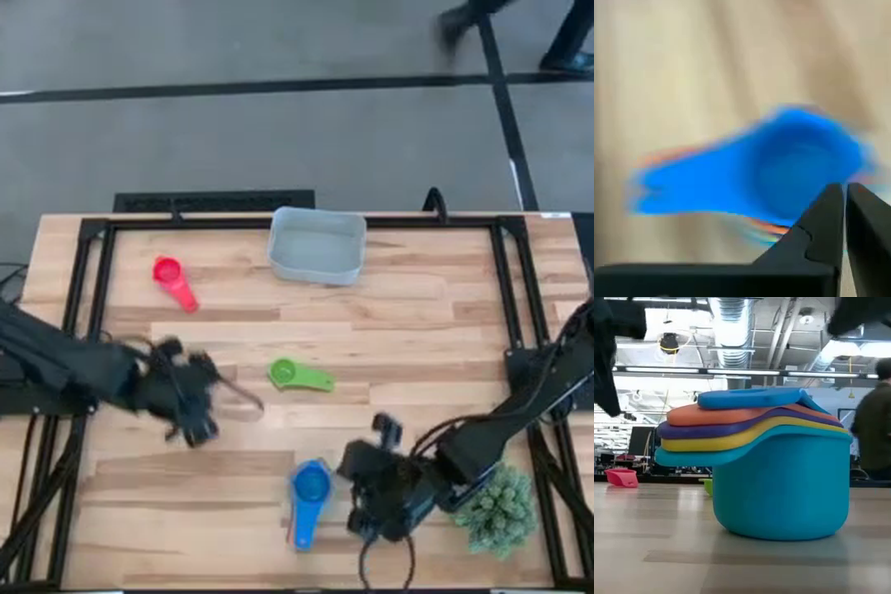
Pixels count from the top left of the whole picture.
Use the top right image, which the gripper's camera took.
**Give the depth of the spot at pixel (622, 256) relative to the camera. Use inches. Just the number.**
10.3

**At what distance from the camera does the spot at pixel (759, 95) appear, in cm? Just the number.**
28.1

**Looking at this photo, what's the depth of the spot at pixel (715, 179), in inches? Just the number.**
7.7

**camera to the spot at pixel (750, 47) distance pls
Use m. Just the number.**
0.302

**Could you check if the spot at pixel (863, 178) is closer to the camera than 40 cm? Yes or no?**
Yes

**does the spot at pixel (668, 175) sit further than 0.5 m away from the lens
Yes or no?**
No

